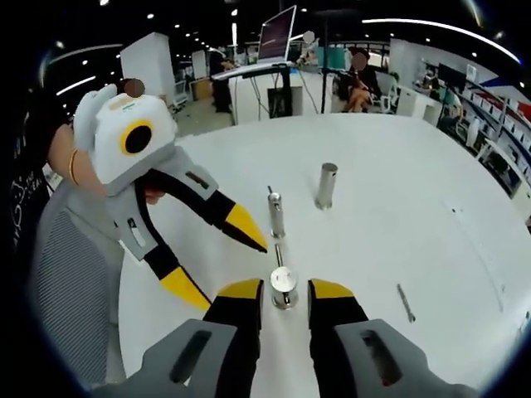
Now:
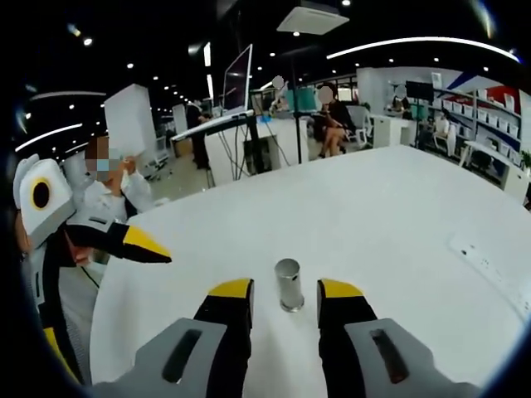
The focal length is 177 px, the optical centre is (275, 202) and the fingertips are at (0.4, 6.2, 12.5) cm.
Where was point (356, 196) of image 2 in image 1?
[372, 147]
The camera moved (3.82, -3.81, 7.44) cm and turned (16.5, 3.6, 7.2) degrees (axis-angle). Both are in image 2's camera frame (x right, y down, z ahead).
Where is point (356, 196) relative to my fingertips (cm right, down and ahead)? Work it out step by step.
Same point in image 1: (372, 147)
Lens distortion: too large to triangulate
Depth ≈ 32.9 cm
Right of the camera ≈ 16.2 cm
Down from the camera ≈ -1.2 cm
Offset = (right, down, depth) - fingertips = (16.2, -1.2, 32.9) - (0.4, 6.2, 12.5) = (15.8, -7.4, 20.4) cm
Between the fingers? no
